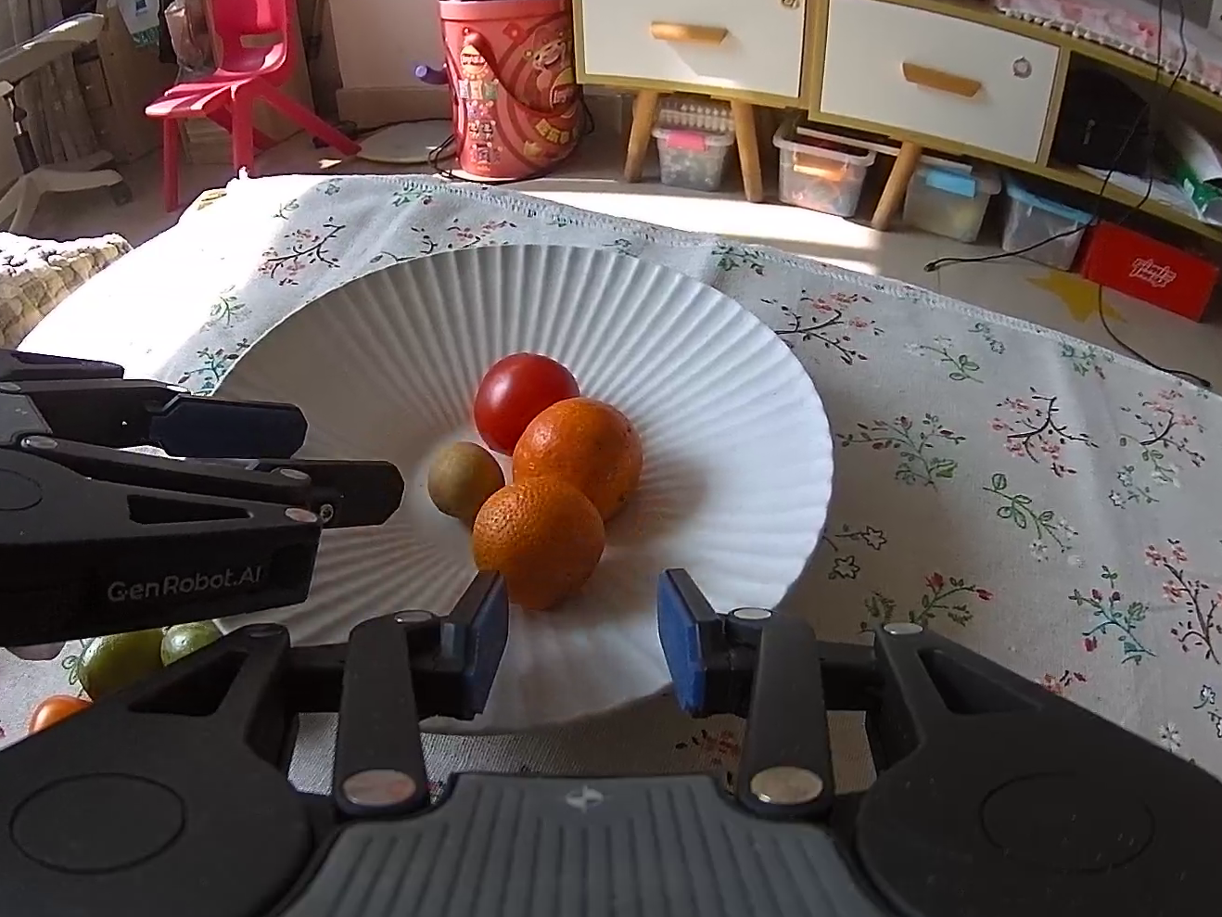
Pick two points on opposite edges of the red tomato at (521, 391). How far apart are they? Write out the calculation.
Real span ~ 3.6 cm
Endpoints: (478, 429), (556, 362)
Span in the image = sqrt((556 - 478)**2 + (429 - 362)**2) = 103 px
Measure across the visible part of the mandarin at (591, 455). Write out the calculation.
Real span ~ 3.7 cm
Endpoints: (527, 427), (639, 476)
Span in the image = sqrt((639 - 527)**2 + (476 - 427)**2) = 122 px
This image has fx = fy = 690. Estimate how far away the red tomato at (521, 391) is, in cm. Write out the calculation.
Distance = focal length * real span / span in the image = 690 * 3.6 / 103 = 24.1 cm
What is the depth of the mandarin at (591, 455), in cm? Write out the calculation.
Distance = focal length * real span / span in the image = 690 * 3.7 / 122 = 20.9 cm
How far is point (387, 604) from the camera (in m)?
0.19
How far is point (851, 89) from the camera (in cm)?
90.5
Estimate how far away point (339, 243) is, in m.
0.38
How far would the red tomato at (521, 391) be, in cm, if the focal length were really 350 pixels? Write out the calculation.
Distance = focal length * real span / span in the image = 350 * 3.6 / 103 = 12.2 cm
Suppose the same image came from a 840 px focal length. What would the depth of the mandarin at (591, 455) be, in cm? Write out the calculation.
Distance = focal length * real span / span in the image = 840 * 3.7 / 122 = 25.5 cm
